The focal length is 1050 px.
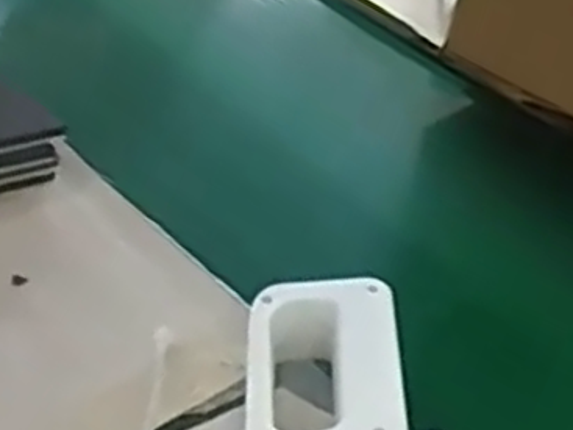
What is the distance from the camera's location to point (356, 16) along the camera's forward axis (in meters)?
1.187

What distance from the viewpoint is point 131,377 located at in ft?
2.009

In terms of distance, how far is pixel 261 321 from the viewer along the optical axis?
0.612 meters

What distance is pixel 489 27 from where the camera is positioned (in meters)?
0.925

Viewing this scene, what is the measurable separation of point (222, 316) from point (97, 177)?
0.617 feet

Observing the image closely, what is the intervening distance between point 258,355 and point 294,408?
0.163 feet

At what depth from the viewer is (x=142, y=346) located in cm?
63.8

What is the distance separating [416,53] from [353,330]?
58.6cm

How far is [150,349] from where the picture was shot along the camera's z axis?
25.11 inches

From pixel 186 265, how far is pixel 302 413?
0.538 feet

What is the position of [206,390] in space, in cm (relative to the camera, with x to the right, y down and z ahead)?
(-4.8, 10.5, 62.5)

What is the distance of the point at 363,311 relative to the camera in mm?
617

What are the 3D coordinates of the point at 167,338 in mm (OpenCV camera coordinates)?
(-74, 77, 650)

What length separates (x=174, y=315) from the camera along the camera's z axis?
2.216 ft

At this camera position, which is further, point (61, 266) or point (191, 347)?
point (61, 266)

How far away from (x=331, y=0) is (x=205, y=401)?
0.692 meters

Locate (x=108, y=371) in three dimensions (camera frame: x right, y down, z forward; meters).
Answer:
(-0.104, 0.091, 0.610)

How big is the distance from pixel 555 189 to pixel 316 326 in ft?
1.216

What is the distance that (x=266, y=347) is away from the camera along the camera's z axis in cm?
59.8
